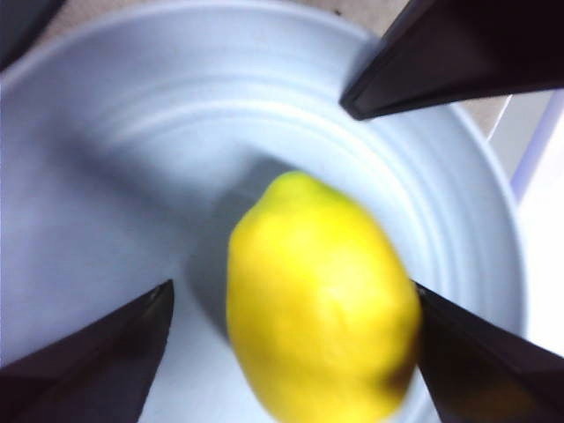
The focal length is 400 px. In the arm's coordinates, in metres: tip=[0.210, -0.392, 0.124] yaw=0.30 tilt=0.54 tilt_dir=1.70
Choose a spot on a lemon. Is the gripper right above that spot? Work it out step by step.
Lemon: pixel (317, 308)
Where the gripper would land: (291, 308)
Offset right in the image ≈ 0.003 m
Offset up in the image ≈ 0.001 m
Image right, in the arm's axes = (cos(yaw), sin(yaw)) = (cos(0.30), sin(0.30)) = (0.955, 0.296)
Image up, in the arm's axes = (-sin(yaw), cos(yaw)) = (-0.296, 0.955)
Move = offset right × image right + offset up × image up = 0.003 × (0.955, 0.296) + 0.001 × (-0.296, 0.955) = (0.003, 0.002) m
Goal = tip + move = (0.210, -0.392) + (0.003, 0.002) = (0.213, -0.390) m
Length of the move = √(0.003² + 0.002²) = 0.004 m
Lined up (within 0.02 m)? 0.004 < 0.02, so yes
